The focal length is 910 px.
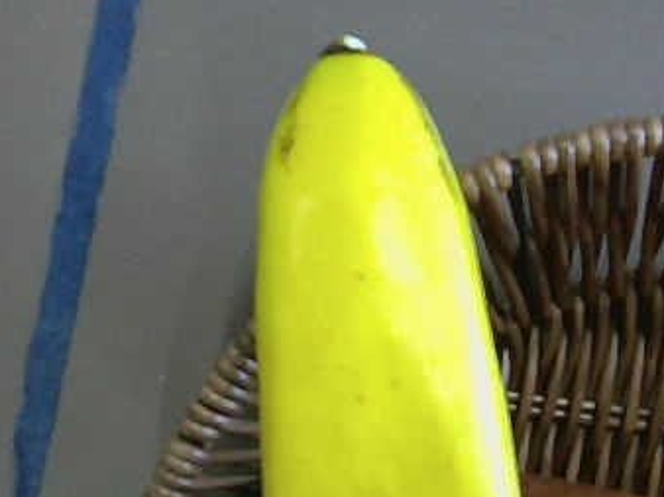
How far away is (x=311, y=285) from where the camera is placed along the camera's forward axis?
0.12 meters

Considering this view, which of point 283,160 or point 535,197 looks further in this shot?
point 535,197

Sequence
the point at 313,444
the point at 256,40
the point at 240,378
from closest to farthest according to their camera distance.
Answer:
the point at 313,444
the point at 240,378
the point at 256,40

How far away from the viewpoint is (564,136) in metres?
0.17

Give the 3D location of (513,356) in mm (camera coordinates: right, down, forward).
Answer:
(41, 24, 203)

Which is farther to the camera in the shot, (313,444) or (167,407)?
(167,407)

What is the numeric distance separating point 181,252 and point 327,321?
0.10 meters

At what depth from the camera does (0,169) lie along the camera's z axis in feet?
0.71

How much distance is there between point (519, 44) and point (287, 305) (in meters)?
0.11

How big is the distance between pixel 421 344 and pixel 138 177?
118 millimetres

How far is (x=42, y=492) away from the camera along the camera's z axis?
224mm

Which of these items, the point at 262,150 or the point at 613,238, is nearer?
the point at 613,238

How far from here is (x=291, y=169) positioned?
133 millimetres

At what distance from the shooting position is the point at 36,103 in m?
0.22

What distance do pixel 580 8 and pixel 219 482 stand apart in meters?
0.13

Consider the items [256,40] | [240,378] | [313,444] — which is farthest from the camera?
[256,40]

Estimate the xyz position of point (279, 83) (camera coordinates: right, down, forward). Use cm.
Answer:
(-1.2, -3.8, 21.3)

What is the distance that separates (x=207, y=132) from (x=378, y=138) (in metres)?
0.09

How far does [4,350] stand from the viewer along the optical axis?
0.727 feet

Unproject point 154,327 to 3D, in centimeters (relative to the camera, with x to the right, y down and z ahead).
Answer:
(-4.3, 1.9, 21.9)

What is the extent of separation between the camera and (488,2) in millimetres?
209

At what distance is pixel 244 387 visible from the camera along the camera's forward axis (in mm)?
175
